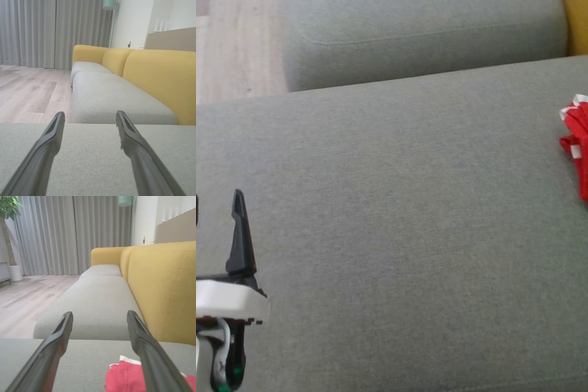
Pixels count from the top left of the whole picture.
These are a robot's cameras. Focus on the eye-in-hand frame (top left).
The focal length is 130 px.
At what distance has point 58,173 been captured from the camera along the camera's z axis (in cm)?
25.3

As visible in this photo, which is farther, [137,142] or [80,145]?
[80,145]

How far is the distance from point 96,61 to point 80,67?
41.45 inches

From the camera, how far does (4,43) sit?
3266mm

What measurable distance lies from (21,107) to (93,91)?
2.851 ft

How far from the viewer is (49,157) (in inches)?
2.76

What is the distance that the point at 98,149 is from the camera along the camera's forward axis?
0.334 metres

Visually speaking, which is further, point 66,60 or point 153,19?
point 66,60

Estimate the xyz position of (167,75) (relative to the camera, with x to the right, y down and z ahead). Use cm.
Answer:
(47.6, -15.3, 94.0)

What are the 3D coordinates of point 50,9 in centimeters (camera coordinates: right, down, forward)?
(-116.8, -217.4, 322.2)

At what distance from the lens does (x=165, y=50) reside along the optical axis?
112.2 cm

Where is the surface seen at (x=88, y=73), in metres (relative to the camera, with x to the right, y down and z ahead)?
(-0.110, -0.266, 1.463)

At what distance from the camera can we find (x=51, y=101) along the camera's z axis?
1.544m

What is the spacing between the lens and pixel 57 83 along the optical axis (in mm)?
2303

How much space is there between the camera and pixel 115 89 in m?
0.944

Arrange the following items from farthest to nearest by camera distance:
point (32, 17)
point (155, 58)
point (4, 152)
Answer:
point (32, 17), point (155, 58), point (4, 152)

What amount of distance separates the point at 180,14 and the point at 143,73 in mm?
1002

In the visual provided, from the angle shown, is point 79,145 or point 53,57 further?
point 53,57

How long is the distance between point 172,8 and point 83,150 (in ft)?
7.051

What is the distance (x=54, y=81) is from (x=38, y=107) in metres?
1.210

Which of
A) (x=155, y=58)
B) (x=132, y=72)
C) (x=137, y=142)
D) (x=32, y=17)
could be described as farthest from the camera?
(x=32, y=17)

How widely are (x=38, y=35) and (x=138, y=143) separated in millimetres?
3994

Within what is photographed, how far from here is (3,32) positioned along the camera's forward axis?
3190mm
